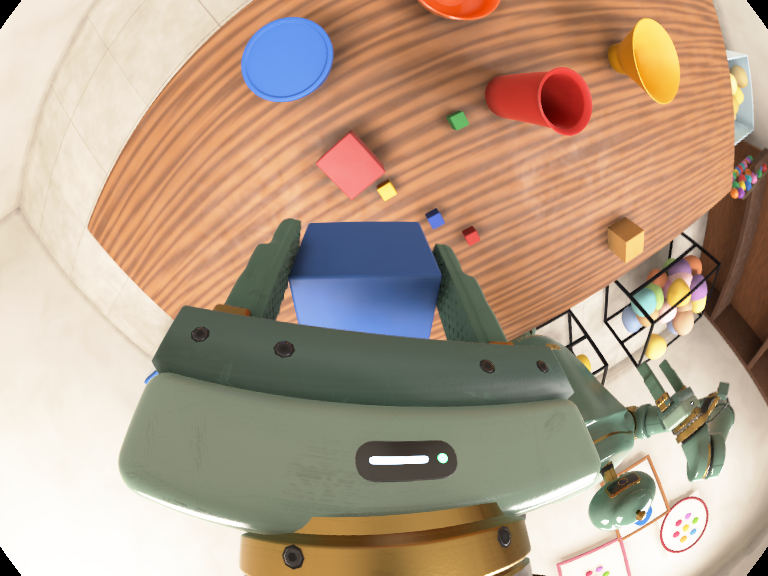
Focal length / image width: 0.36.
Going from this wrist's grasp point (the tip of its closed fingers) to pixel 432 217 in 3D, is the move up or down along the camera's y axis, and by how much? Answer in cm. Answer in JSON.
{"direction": "up", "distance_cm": 8.4}

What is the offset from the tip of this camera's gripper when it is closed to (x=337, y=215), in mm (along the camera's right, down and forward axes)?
(-63, -90, 269)

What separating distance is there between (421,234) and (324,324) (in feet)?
0.240

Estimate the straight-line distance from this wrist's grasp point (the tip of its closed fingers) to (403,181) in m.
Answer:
0.281

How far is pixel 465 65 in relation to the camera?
288mm

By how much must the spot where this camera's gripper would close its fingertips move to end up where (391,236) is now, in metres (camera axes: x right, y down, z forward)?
(0.014, -0.006, 0.002)

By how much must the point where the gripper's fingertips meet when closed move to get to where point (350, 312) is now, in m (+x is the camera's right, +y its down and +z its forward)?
(-0.007, 0.034, -0.017)

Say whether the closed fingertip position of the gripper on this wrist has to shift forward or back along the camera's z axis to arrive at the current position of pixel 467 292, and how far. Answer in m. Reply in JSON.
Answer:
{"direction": "back", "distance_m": 0.034}

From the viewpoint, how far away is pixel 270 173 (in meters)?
0.368

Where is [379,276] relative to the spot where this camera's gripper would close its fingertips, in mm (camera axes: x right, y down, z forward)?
(7, 18, -28)

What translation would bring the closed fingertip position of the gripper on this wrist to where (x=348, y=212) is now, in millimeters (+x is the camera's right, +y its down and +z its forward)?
(-46, -94, 268)

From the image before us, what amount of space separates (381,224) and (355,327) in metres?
0.064

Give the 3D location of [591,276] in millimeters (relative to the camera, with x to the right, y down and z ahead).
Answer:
(490, -27, 532)

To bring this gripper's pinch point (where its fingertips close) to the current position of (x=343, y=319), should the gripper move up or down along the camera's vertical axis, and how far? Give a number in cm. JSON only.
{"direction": "down", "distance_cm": 3.8}

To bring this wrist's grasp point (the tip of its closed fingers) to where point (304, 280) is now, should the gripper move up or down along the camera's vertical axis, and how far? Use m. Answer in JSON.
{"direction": "down", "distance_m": 0.019}

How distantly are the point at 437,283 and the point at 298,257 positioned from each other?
0.068m

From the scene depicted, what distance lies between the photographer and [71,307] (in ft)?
3.855

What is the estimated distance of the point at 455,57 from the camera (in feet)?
0.923

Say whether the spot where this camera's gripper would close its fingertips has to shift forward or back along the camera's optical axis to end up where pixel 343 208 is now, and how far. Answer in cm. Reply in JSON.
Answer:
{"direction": "forward", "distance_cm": 26.3}

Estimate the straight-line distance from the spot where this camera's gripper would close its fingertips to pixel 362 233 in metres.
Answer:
0.009
